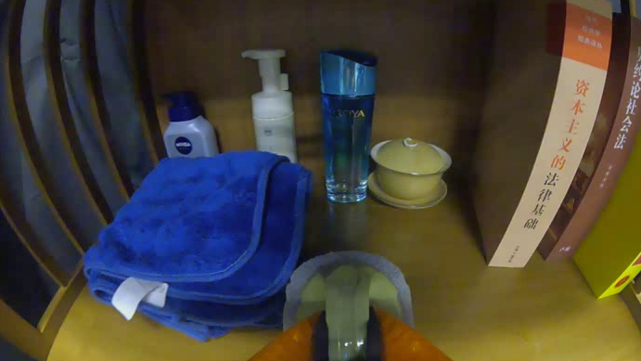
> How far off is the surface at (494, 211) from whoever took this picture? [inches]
9.8 inches
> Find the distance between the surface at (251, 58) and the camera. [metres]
0.287 metres
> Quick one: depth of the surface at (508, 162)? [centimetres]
22.6 centimetres
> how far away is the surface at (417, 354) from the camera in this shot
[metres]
0.086 metres
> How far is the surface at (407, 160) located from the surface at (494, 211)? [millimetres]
104 millimetres
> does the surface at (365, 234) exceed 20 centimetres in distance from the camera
Yep
